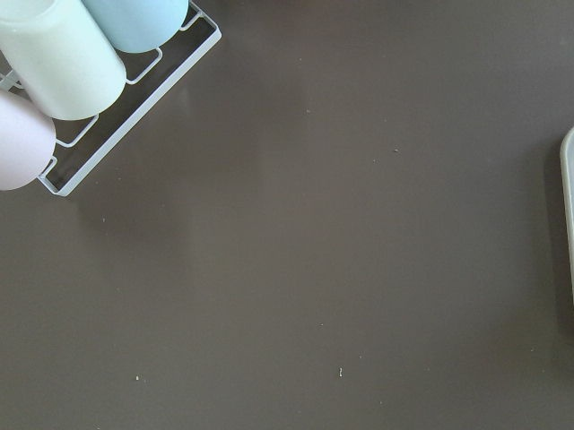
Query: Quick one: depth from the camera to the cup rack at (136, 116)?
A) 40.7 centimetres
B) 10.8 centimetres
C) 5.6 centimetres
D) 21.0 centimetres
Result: A
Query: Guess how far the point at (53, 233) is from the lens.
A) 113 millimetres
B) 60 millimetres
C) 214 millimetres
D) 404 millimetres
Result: D
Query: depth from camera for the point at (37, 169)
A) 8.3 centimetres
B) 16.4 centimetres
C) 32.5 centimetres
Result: C
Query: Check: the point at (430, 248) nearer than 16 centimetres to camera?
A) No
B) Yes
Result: A
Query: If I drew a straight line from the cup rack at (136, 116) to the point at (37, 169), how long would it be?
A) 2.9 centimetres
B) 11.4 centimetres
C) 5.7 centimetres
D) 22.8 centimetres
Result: B
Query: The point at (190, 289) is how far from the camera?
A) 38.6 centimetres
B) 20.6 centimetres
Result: A
